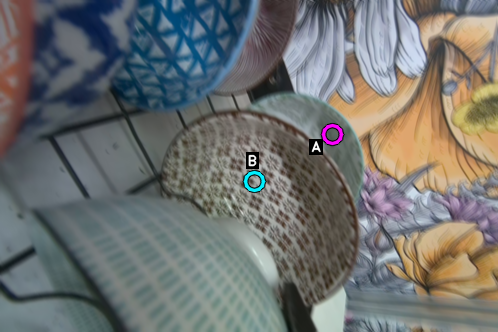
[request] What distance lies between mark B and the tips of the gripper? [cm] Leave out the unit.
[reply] 8.7
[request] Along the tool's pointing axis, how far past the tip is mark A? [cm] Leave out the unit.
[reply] 11.4
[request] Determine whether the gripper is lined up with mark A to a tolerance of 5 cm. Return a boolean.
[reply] False
